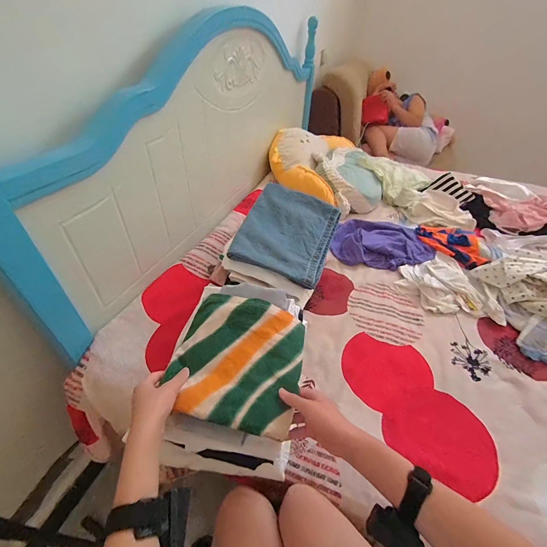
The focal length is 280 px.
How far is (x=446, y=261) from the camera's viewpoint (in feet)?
3.303

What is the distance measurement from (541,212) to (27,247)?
69.32 inches

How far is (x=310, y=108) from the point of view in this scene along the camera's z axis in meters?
2.016

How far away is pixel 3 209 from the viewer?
42.8cm

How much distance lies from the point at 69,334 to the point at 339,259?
0.824 metres

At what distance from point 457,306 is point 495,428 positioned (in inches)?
14.13

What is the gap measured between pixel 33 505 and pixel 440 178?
72.44 inches

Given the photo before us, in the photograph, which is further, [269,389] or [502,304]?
[502,304]

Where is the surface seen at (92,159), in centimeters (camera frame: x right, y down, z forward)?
(-37.6, -23.7, 58.6)

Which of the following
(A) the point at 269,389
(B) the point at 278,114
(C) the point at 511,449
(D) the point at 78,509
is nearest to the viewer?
(A) the point at 269,389

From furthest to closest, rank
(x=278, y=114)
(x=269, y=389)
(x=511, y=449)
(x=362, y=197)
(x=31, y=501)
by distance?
(x=278, y=114) → (x=362, y=197) → (x=31, y=501) → (x=511, y=449) → (x=269, y=389)

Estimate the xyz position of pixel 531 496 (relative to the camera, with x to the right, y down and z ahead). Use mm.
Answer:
(476, 412, 520)

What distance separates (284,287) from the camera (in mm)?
750

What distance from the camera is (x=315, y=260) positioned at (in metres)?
0.775

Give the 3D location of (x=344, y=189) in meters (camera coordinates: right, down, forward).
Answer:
(0.313, -0.370, 1.236)

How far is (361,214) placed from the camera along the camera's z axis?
129.1 centimetres

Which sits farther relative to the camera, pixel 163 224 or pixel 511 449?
pixel 163 224

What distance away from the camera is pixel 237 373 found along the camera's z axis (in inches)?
20.37

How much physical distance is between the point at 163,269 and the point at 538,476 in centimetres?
99.6

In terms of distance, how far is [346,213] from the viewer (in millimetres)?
1226

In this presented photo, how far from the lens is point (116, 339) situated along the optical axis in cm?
66.9

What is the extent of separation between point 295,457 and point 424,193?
124.6cm

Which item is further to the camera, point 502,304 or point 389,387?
point 502,304
